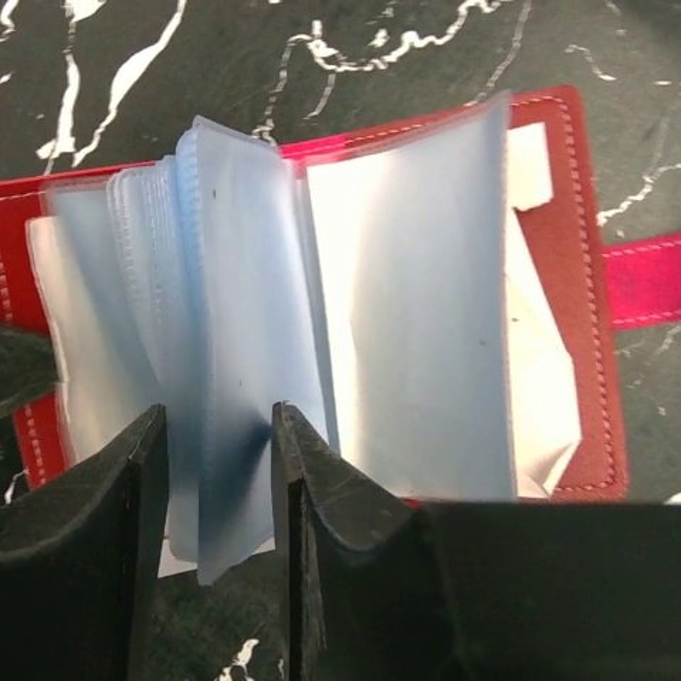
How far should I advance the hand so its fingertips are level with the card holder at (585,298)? Around 1.4 cm to go.
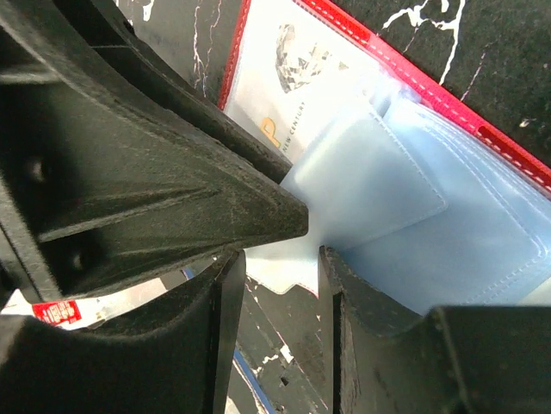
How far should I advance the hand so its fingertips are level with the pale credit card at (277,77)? Around 4.9 cm to go.
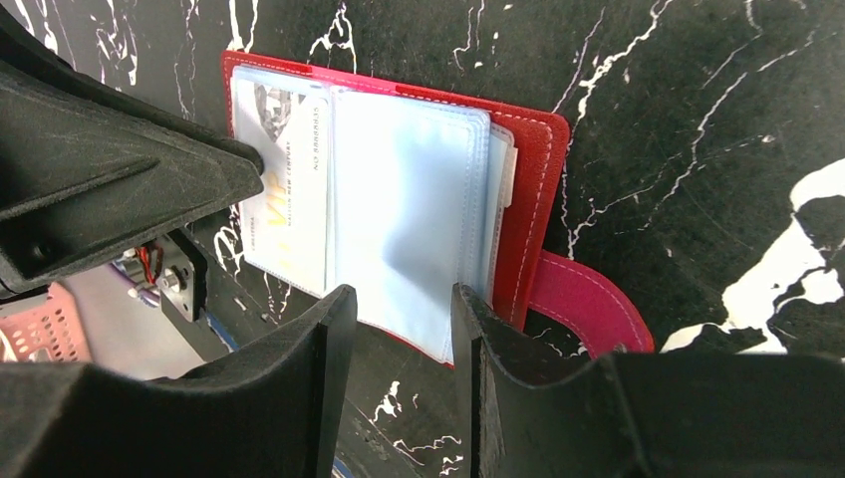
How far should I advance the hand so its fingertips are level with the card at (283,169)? Around 6.0 cm to go.
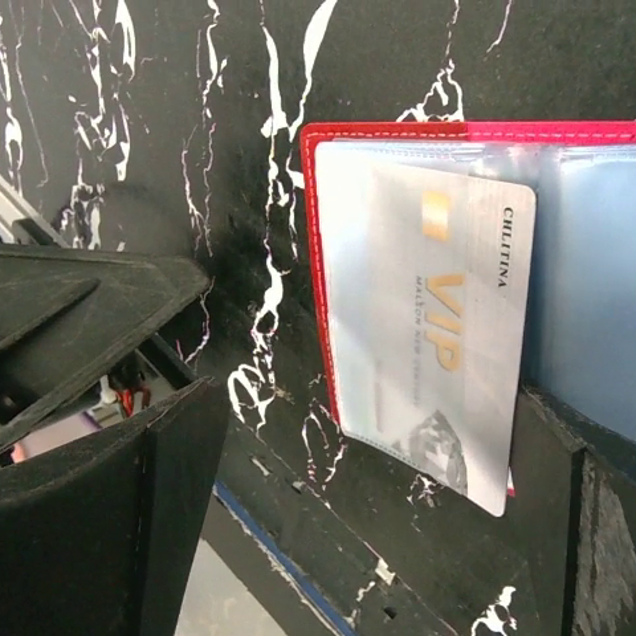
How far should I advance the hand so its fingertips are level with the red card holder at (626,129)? Around 2.3 cm to go.
